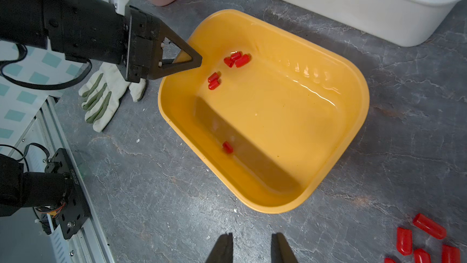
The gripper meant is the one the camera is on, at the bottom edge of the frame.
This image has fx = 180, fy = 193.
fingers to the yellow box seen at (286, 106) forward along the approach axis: 7.3 inches.
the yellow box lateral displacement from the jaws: 1.8 inches to the right.
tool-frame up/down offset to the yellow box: 0.7 inches up.
